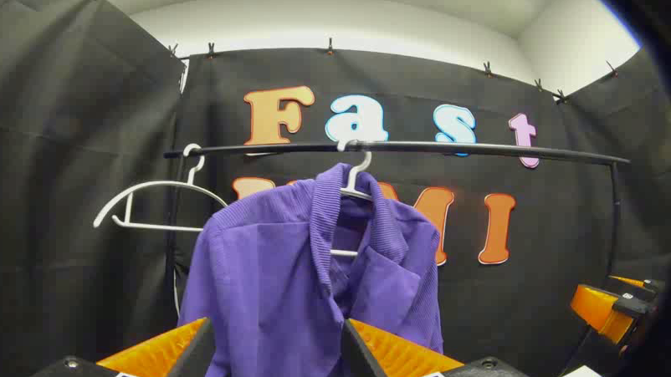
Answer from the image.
<question>How far is the hanging purple ribbed shirt at (292, 292) from the spot at pixel (295, 71), in centimetres?</question>
<answer>99.4 centimetres</answer>
<question>Please compute the straight-line distance between the spot at pixel (343, 121) and the spot at pixel (416, 303). Give it in centimetres.</question>
<answer>75.7 centimetres</answer>
<question>How far apart, point to point, are the spot at pixel (248, 273) and the spot at pixel (407, 251), in centimetres?</question>
<answer>23.3 centimetres</answer>
